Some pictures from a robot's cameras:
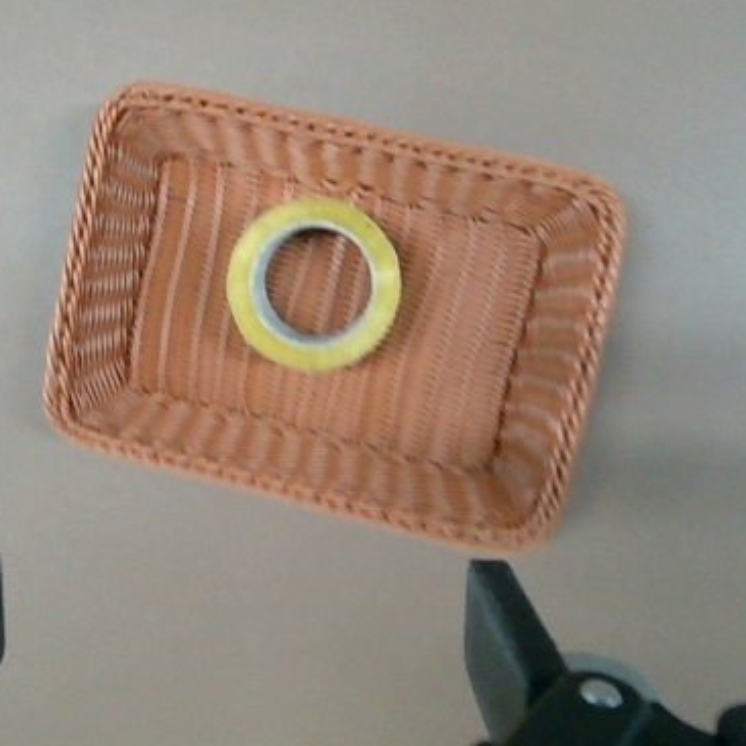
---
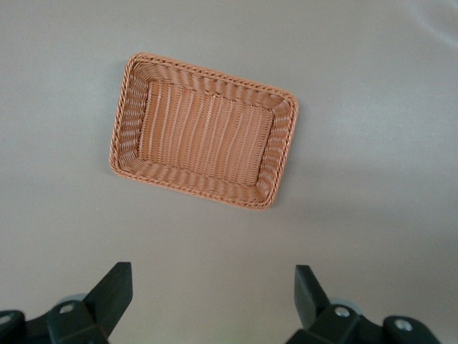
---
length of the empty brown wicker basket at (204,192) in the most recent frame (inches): 14
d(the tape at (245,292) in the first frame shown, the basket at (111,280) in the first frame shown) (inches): 4
